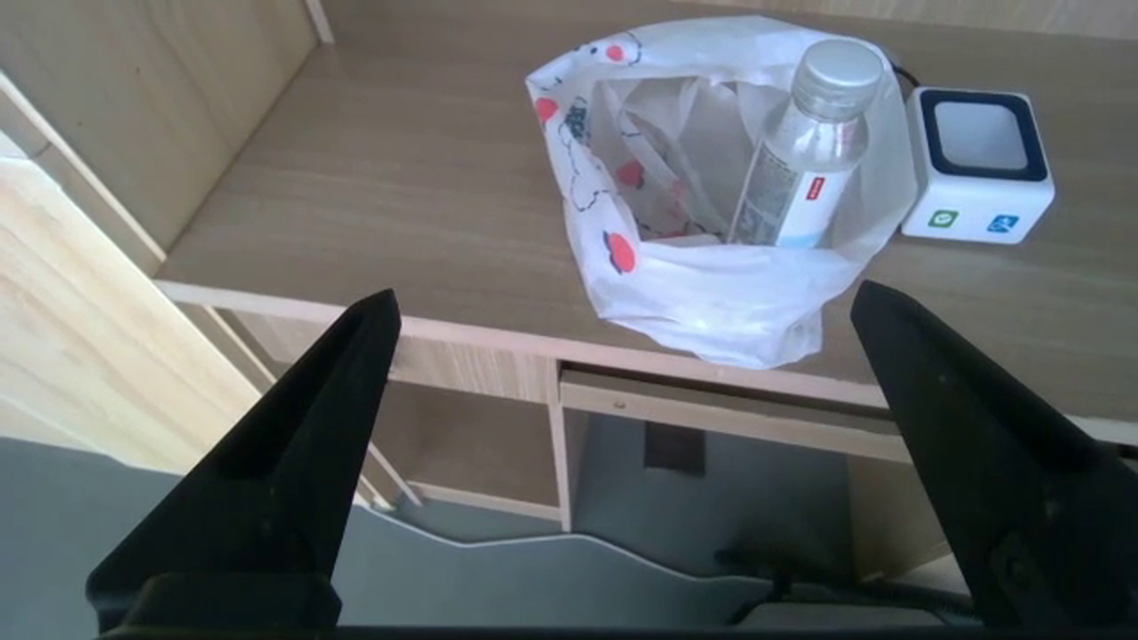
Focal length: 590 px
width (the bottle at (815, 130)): 5.2 centimetres
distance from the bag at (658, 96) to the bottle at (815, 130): 27.6 centimetres
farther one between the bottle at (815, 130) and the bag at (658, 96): the bag
